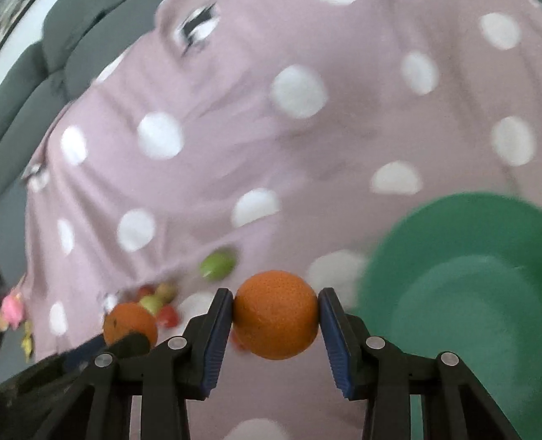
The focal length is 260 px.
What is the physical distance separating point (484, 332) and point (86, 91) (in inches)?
24.99

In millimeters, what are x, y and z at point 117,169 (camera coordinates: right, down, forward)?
(-245, -82, 354)

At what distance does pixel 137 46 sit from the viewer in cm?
30.0

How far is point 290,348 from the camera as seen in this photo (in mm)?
102

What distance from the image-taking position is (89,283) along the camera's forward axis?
0.36 meters

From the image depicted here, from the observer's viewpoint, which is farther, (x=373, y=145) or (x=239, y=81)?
(x=373, y=145)

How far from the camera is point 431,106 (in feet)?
1.00

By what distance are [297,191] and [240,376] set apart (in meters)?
0.25

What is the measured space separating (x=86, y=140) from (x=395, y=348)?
47.4 centimetres

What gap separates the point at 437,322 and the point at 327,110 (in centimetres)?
28.1

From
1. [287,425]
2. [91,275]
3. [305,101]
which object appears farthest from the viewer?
[91,275]

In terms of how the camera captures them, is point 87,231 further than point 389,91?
Yes

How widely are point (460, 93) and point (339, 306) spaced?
1.230 feet

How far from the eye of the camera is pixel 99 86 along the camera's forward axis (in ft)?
1.02

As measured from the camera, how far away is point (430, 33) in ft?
0.86

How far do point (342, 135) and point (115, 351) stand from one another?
34.8cm

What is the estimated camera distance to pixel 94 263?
0.36 meters

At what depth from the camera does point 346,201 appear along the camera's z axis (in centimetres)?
33.1

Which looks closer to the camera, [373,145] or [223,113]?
[223,113]

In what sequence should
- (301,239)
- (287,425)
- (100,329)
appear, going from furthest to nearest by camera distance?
(100,329) → (301,239) → (287,425)

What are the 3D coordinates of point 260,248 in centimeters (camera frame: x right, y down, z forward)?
(-1.2, 3.5, 31.1)

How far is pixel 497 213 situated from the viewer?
0.523 ft

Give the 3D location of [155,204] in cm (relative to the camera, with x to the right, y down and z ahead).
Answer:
(-18.4, -2.6, 38.4)
